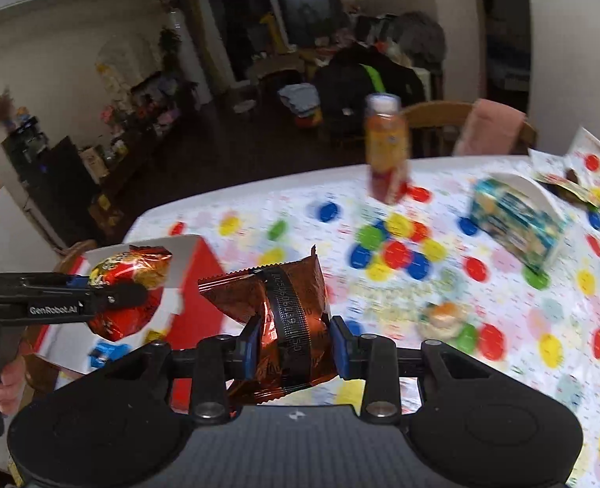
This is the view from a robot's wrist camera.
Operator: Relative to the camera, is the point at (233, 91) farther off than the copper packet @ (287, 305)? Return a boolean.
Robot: true
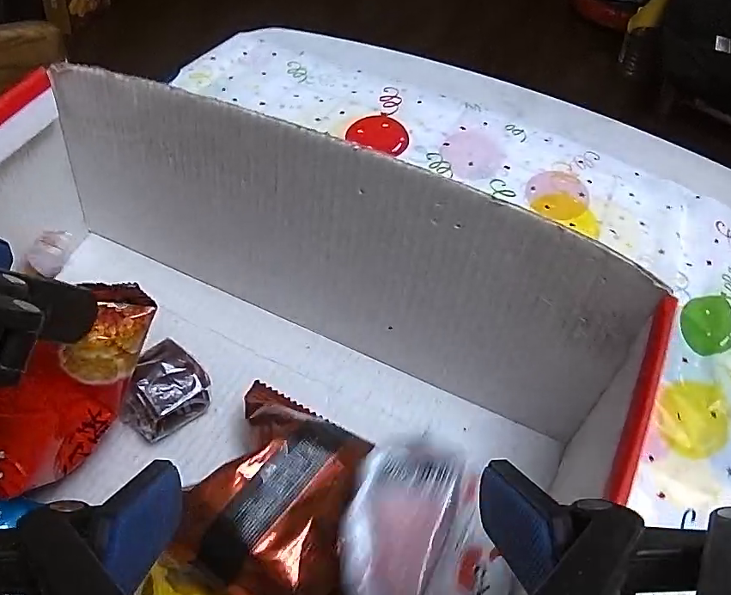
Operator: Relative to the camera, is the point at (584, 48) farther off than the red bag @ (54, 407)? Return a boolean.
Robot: true
